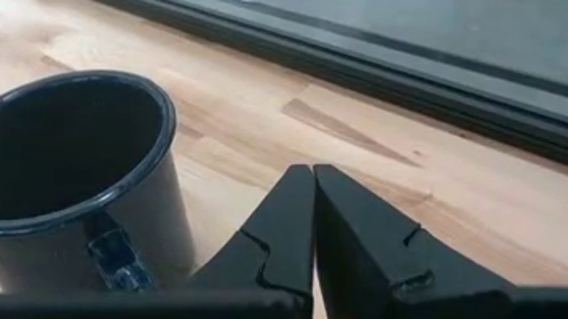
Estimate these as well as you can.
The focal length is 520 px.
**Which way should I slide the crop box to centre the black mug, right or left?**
Left.

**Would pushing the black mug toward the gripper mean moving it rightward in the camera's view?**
Yes.

